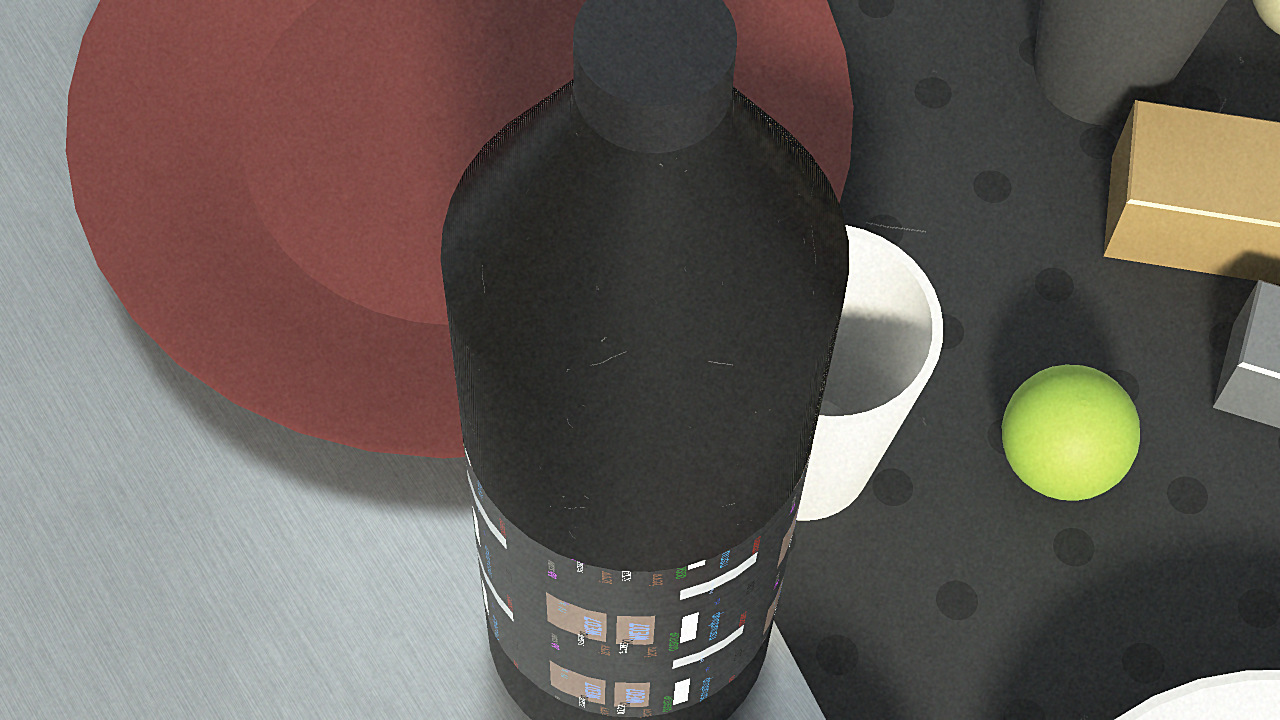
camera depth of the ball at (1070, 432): 65.9 centimetres
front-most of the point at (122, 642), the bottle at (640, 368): The bottle at (640, 368)
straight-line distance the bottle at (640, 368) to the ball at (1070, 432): 26.1 centimetres
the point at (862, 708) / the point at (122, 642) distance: 22.8 centimetres
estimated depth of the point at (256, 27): 76.1 centimetres
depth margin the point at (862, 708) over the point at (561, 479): 18.6 centimetres
